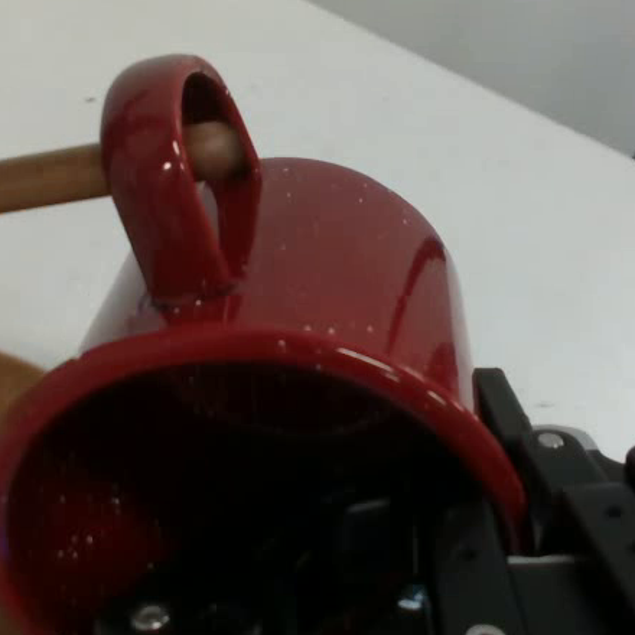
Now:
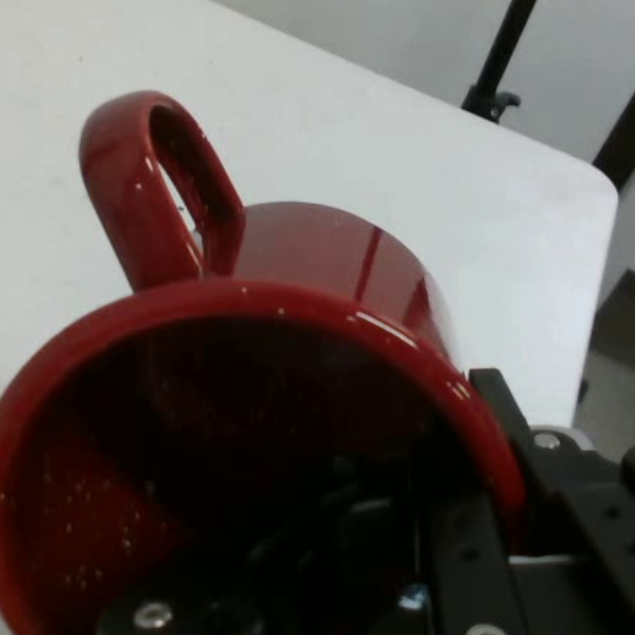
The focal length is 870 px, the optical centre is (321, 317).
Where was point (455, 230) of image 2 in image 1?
out of view
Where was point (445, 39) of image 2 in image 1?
[586, 104]
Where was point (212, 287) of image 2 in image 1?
moved
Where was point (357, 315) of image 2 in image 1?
moved
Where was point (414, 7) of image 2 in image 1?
[557, 69]
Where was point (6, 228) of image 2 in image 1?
hidden
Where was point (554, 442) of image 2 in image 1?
on the gripper
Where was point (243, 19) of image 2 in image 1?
[410, 59]
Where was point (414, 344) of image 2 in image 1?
moved
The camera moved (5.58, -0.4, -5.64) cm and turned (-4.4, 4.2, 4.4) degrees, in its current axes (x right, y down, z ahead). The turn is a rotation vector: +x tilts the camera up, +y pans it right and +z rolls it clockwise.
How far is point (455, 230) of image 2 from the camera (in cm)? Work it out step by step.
Same point in image 1: out of view, so can't triangulate
Estimated depth ≈ 51.1 cm
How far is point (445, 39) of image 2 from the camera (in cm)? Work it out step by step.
Same point in image 1: (586, 104)
Lens distortion: small
Without the rotation = (586, 104) rotated by (4.4, -4.2, -4.4) degrees = (503, 19)
Parallax in x = 503 - 445 = 58 px
Pixels from centre = 503 - 321 = 182 px
Depth = (focal length * move right - pixels from centre * move ahead) / parallax = (870 * 5.58 - 182 * (-5.64)) / 58 = (4854.6 - (-1026.48)) / 58 = 5881.08 / 58 = 101.4 cm
